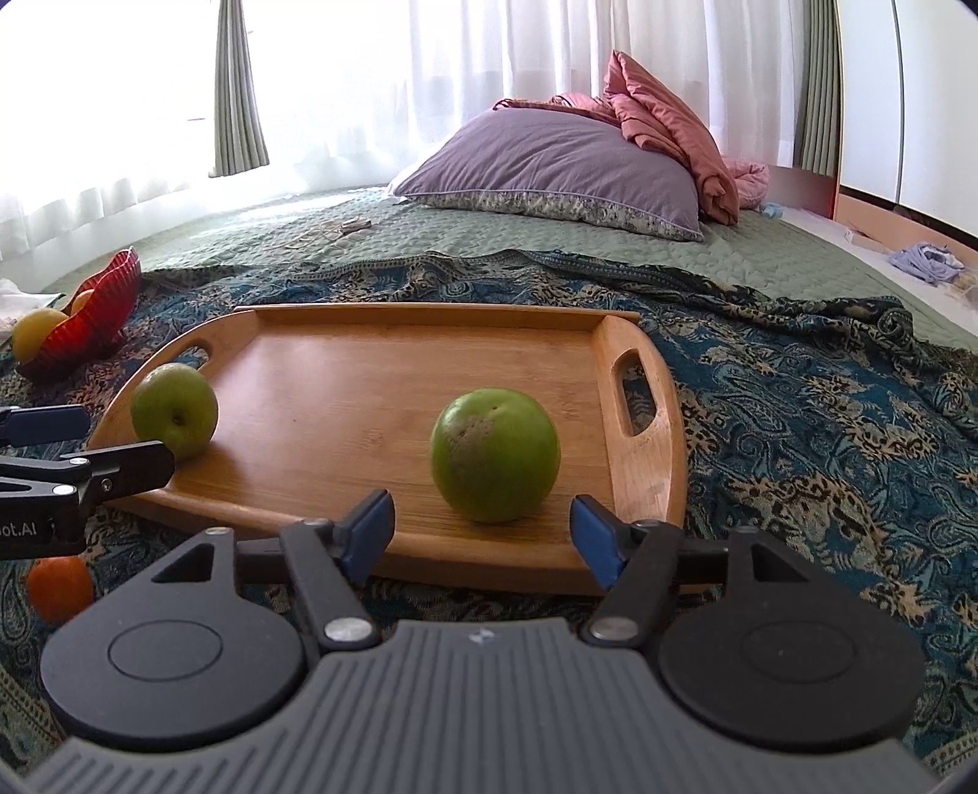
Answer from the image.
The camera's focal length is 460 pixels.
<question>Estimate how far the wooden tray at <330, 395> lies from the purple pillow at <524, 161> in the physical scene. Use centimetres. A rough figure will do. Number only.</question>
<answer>76</answer>
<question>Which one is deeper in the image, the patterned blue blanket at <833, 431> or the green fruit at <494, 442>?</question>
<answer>patterned blue blanket</answer>
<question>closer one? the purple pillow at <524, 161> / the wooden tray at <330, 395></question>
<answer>wooden tray</answer>
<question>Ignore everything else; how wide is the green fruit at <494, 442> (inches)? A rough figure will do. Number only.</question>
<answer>2</answer>
